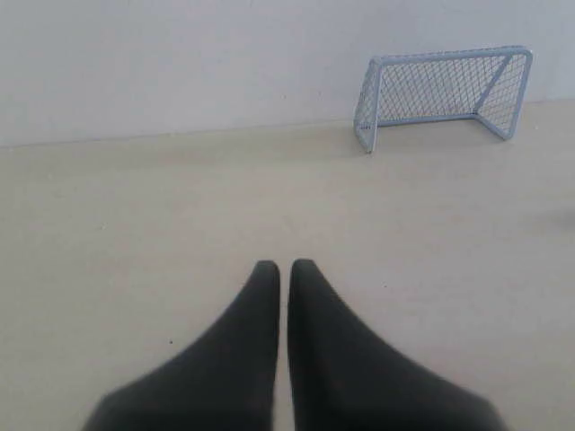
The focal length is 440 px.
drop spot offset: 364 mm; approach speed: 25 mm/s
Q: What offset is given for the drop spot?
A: 364 mm
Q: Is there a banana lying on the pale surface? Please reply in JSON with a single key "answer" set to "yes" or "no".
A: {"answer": "no"}
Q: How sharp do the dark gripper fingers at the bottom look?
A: The dark gripper fingers look blurry and out of focus.
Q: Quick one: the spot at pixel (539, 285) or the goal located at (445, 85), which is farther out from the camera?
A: Between the goal located at (445, 85) and the spot at pixel (539, 285), the one lying at greater depth is the goal located at (445, 85).
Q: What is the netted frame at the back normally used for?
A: Scoring goals with a ball
